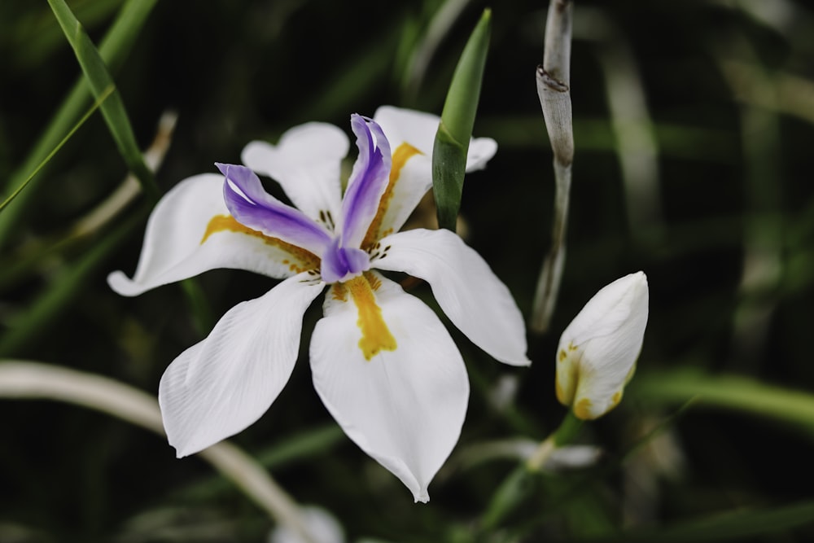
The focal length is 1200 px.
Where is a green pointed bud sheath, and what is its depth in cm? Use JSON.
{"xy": [458, 124], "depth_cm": 20.7}
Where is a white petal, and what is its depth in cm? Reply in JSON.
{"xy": [391, 381], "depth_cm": 20.4}
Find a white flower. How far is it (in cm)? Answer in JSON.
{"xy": [359, 305], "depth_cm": 21.7}
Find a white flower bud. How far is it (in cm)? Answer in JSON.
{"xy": [602, 348], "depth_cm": 21.6}
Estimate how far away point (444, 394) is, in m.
0.201
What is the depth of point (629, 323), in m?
0.211
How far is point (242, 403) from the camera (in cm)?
20.3
